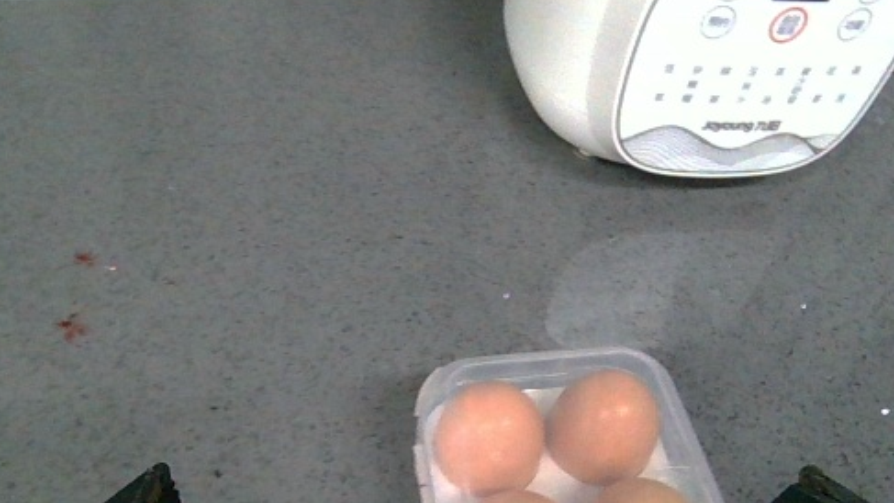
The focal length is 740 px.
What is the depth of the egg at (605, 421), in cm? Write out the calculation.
Physical span ≈ 4.4 cm
Opposite edges: (578, 477), (631, 372)
Apparent span = √((631 - 578)² + (477 - 372)²) = 118 px
Distance = focal length × physical span / apparent span = 740 × 4.4 / 118 = 27.6 cm
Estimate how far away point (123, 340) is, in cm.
34.9
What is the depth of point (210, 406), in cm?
32.8
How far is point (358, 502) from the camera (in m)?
0.301
